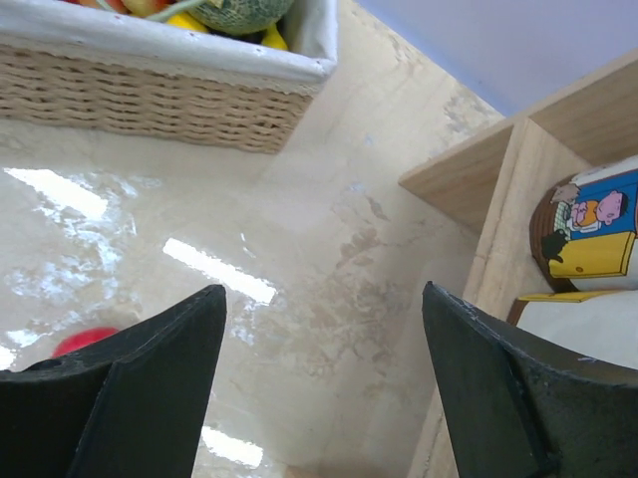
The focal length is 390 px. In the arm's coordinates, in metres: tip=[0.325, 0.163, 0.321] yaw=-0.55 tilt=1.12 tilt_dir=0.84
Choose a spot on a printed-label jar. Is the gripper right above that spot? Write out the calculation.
Printed-label jar: pixel (588, 229)
Spot straight below the gripper: (225, 314)
Gap right in the picture: about 0.208 m
Gap up in the picture: about 0.053 m
Picture right, in the arm's axes = (cos(yaw), sin(yaw)) = (cos(-0.55), sin(-0.55)) = (0.853, -0.523)
Picture up, in the arm's axes = (-sin(yaw), cos(yaw)) = (0.523, 0.853)
Move = gap right * picture right + gap up * picture up = 0.208 * (0.853, -0.523) + 0.053 * (0.523, 0.853) = (0.205, -0.064) m
New position = tip + move = (0.325, 0.163) + (0.205, -0.064) = (0.530, 0.099) m
Length of the move = sqrt(0.205^2 + (-0.064)^2) = 0.215 m
Lined up (within 0.02 m)? 0.215 >= 0.02, so no
